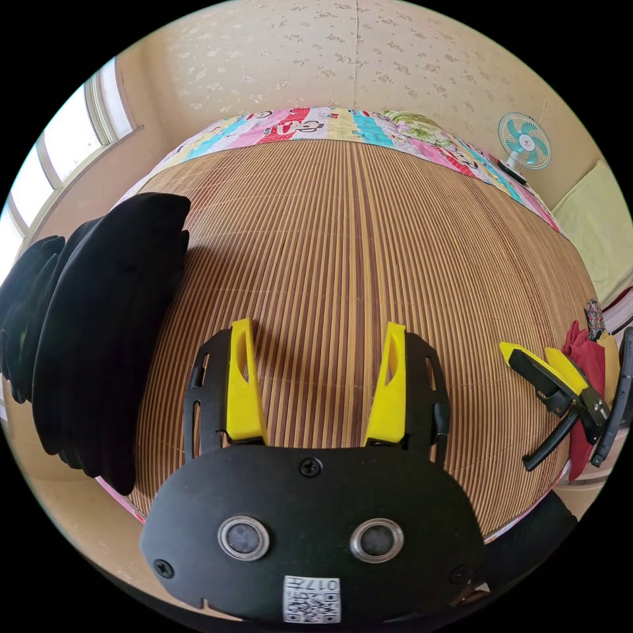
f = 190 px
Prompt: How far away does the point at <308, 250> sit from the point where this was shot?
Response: That's 183 millimetres.

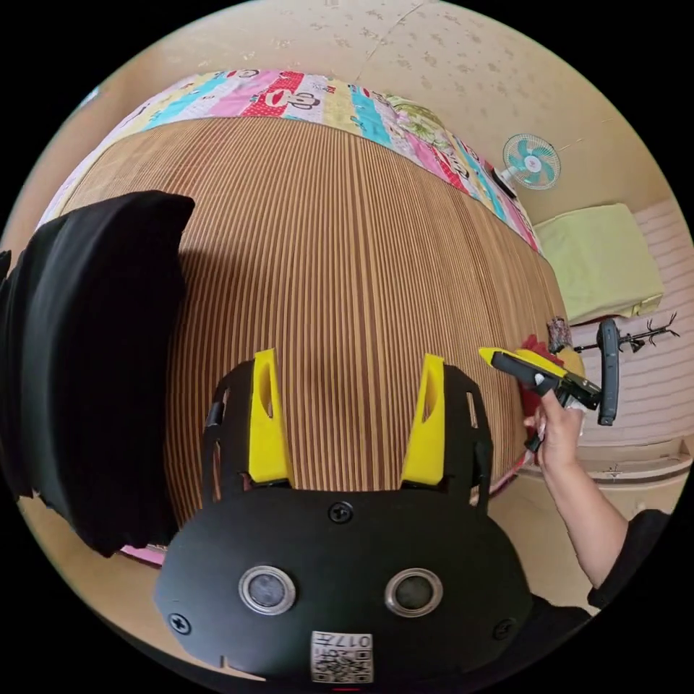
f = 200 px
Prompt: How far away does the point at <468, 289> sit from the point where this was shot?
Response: That's 342 millimetres.

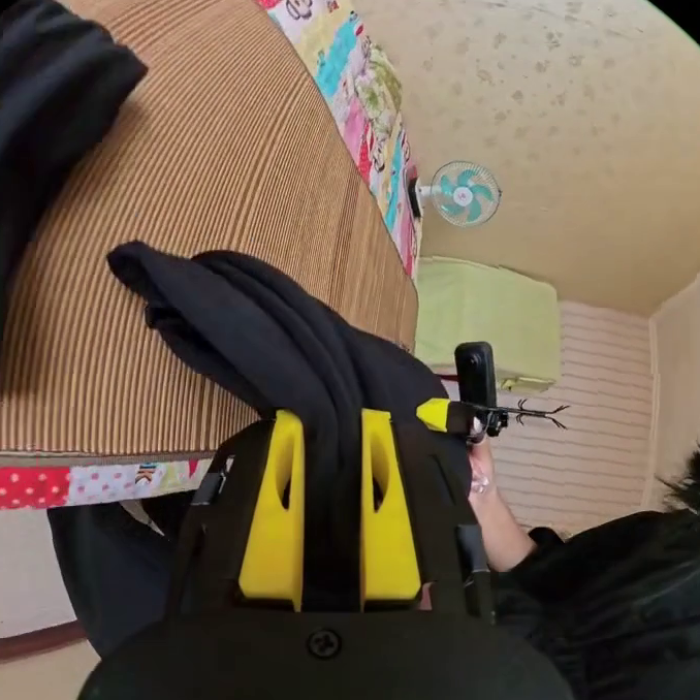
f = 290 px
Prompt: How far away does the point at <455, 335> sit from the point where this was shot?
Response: That's 2031 millimetres.

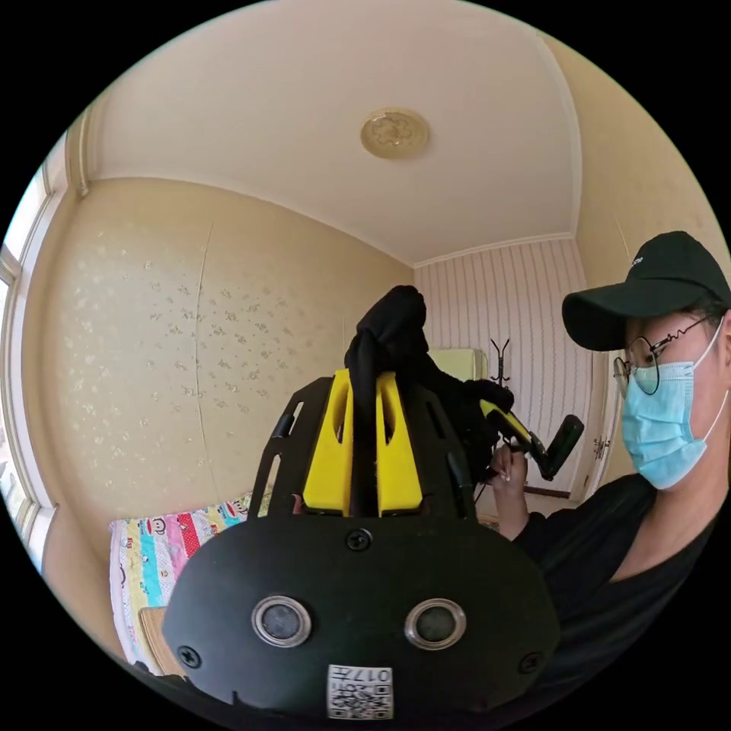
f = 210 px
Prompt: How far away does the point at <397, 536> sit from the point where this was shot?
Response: That's 47 millimetres.

